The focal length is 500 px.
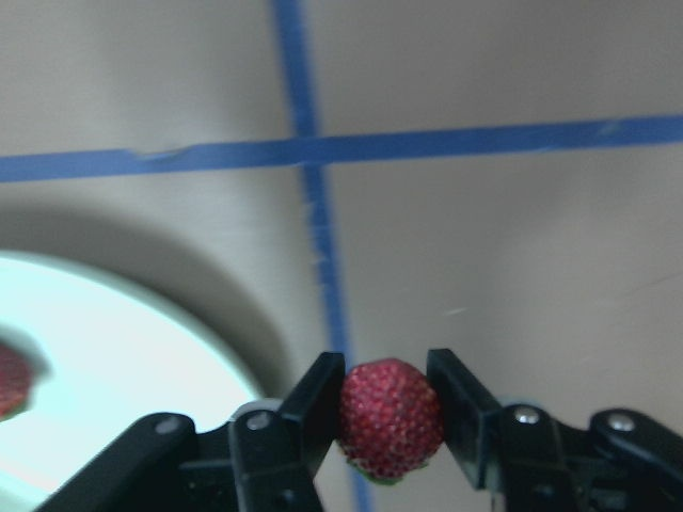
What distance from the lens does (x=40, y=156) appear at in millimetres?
176

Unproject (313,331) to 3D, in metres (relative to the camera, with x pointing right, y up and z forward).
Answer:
(-0.016, -0.033, 0.214)

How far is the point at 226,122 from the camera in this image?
0.551ft

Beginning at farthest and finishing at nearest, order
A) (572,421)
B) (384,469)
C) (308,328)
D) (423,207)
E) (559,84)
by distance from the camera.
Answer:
(572,421)
(308,328)
(423,207)
(559,84)
(384,469)

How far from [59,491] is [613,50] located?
17.9 cm

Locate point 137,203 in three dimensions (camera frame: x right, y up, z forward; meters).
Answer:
(-0.079, 0.019, 0.185)

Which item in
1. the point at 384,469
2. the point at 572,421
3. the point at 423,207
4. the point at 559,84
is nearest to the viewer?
the point at 384,469

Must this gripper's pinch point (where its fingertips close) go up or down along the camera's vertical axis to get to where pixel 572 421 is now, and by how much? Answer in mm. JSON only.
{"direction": "down", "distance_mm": 41}

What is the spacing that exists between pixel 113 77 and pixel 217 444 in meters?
0.12

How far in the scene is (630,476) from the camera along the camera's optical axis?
0.09 m

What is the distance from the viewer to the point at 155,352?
21.0cm

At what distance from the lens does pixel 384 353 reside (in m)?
0.22

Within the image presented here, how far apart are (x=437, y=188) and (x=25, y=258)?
154mm

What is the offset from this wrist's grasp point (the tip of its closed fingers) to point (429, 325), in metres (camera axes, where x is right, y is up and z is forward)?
(0.022, 0.008, 0.051)

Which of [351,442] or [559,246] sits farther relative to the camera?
[559,246]

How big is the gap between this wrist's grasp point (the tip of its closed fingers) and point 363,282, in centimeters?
4.9

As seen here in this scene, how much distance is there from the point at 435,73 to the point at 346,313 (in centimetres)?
10.0

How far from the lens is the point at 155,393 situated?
0.738ft

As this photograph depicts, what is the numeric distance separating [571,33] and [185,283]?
16.4 centimetres

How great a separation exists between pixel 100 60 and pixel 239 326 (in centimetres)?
11.3

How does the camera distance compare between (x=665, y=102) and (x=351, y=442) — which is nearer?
(x=351, y=442)

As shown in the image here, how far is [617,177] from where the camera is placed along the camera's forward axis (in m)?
0.17

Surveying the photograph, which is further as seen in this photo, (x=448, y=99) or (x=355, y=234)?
(x=355, y=234)

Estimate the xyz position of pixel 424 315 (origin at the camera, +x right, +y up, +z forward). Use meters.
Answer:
(0.031, -0.025, 0.207)

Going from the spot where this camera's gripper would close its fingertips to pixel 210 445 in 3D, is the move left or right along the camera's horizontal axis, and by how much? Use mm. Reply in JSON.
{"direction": "left", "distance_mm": 40}

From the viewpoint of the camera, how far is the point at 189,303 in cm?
20.8

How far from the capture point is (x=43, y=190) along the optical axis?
18.3 cm
